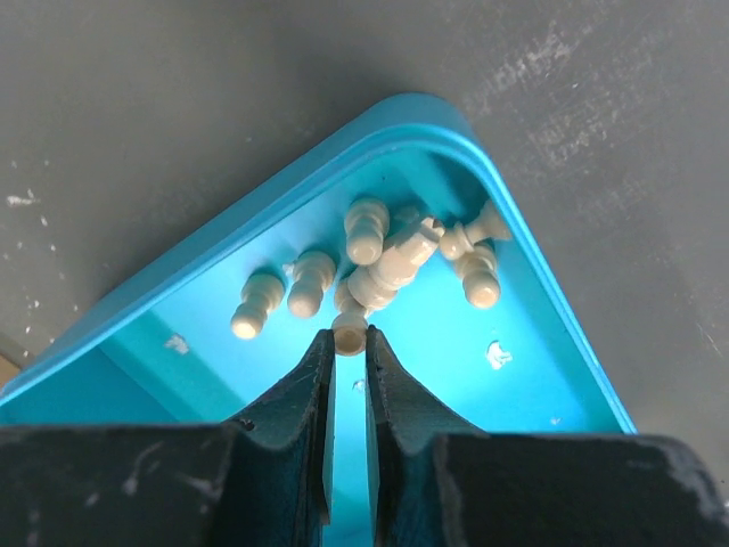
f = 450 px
Report the depth value at the blue tray @ 228,245. (Unit: centimeters) Leave out the unit.
Answer: 10.7
Report the depth value at the spot at 19,26. (Unit: centimeters) Leave out the unit.
Answer: 14.1
Report the depth value at the spot at 308,496. (Unit: centimeters) Leave out the unit.
Answer: 6.4
Report the depth value at the spot at 609,50. (Unit: centimeters) Leave out the unit.
Answer: 12.9
Report the depth value at the spot at 116,18. (Unit: centimeters) Leave out the unit.
Answer: 13.7
